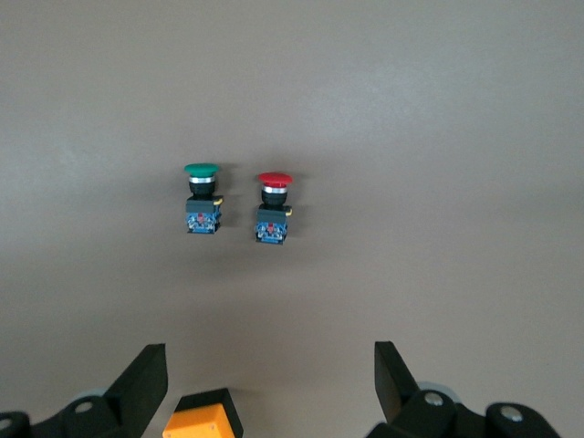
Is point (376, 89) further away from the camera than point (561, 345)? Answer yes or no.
No.
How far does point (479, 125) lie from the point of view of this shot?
Around 0.390 meters.
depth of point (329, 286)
Approximately 0.447 meters.
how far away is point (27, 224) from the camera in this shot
It's roughly 0.450 meters from the lens.
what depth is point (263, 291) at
I'd say 0.454 meters.
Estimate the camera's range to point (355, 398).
Approximately 0.483 meters.
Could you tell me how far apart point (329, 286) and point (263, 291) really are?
Best guess: 0.085 meters.
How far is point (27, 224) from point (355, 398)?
0.491 meters
